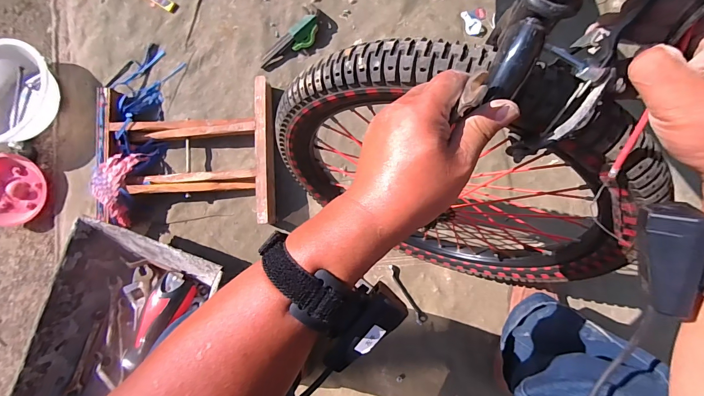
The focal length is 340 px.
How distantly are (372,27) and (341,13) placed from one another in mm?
78

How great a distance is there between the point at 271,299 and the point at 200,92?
71.8cm

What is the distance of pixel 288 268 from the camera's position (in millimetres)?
228

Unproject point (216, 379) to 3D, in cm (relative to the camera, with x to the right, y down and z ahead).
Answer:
(-8.3, 11.0, 20.7)

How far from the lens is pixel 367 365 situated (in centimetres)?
74.2

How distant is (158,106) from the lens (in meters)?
0.787

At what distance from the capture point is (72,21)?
81.8cm

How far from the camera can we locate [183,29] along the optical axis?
798 millimetres

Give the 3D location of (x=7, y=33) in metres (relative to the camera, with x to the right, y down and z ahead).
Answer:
(-0.837, -0.399, 0.825)

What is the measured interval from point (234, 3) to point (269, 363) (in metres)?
0.824

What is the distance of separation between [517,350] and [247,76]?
2.529ft

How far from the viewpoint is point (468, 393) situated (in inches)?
27.81

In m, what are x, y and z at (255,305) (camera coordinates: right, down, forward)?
(-0.063, 0.070, 0.221)

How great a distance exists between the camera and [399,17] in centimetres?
76.6

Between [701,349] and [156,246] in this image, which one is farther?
[156,246]

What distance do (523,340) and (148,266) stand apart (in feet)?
2.494

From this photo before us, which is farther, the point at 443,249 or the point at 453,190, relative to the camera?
the point at 443,249

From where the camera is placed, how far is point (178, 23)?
31.41 inches

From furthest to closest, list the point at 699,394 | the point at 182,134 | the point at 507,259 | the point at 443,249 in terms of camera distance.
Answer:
the point at 182,134, the point at 443,249, the point at 507,259, the point at 699,394

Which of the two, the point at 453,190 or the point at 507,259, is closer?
the point at 453,190

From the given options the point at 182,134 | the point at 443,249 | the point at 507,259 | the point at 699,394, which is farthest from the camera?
the point at 182,134

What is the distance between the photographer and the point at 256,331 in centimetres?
21.6

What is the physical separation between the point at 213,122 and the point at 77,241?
14.39 inches
